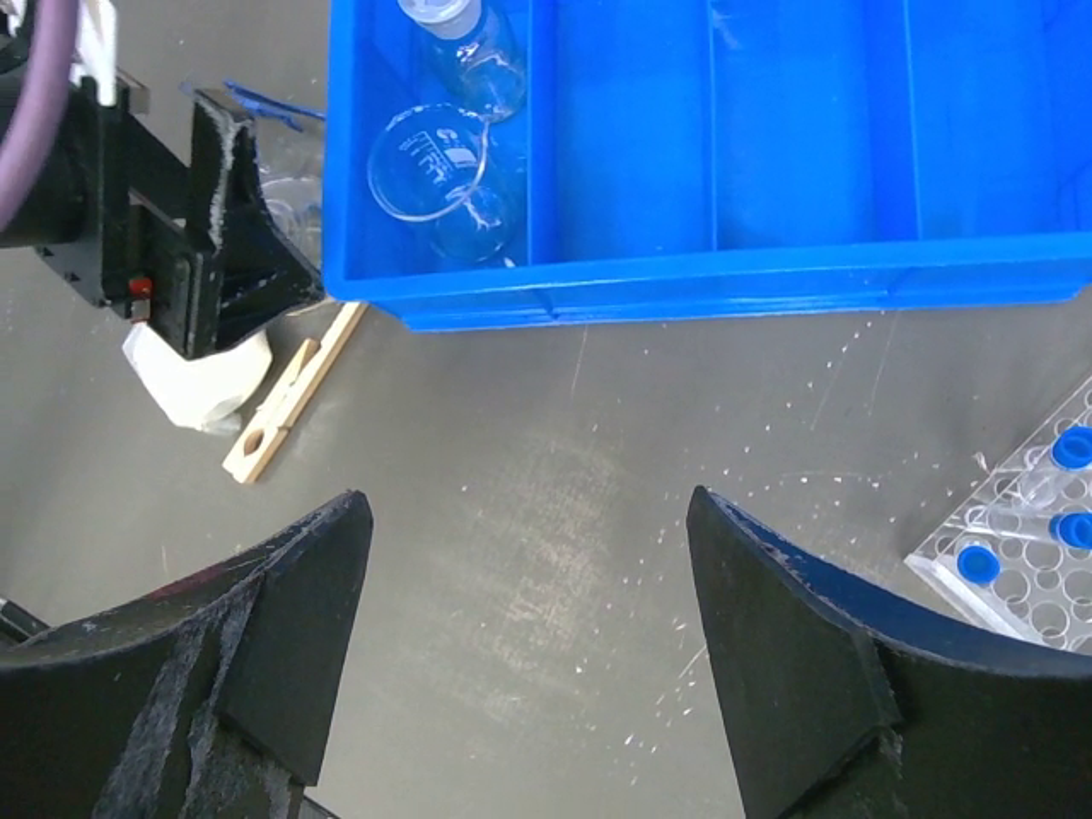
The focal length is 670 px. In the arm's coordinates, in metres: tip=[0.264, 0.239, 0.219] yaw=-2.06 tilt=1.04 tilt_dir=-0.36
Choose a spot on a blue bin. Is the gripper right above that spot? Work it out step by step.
Blue bin: pixel (741, 157)
Where the gripper would land: (616, 515)
Gap right in the image ~ 0.069 m
Gap up in the image ~ 0.185 m
Image right, in the arm's axes = (cos(yaw), sin(yaw)) = (cos(-2.06), sin(-2.06)) = (-0.470, -0.883)
Image up, in the arm's axes = (-sin(yaw), cos(yaw)) = (0.883, -0.470)
Move = gap right * image right + gap up * image up = 0.069 * (-0.470, -0.883) + 0.185 * (0.883, -0.470) = (0.131, -0.148) m
Target = tip + move = (0.264, 0.239) + (0.131, -0.148) = (0.395, 0.091) m
Length of the move = sqrt(0.131**2 + (-0.148)**2) = 0.198 m
Lined up (within 0.02 m)? 0.198 >= 0.02, so no
